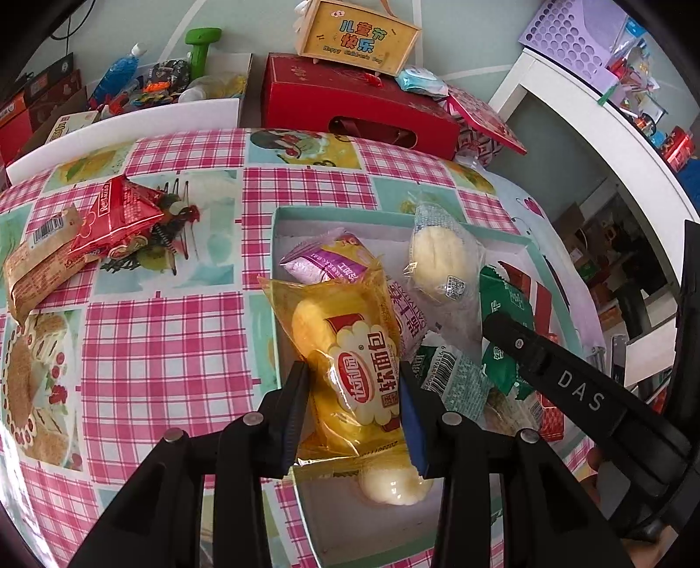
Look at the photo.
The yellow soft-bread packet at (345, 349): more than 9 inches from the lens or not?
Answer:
No.
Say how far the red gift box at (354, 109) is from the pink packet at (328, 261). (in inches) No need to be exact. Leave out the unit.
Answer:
12
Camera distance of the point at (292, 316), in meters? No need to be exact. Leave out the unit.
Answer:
0.11
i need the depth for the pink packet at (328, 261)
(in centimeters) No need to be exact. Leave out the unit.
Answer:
15
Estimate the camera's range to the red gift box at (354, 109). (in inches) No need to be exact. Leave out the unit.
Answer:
12
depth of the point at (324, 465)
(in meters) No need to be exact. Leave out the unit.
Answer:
0.10
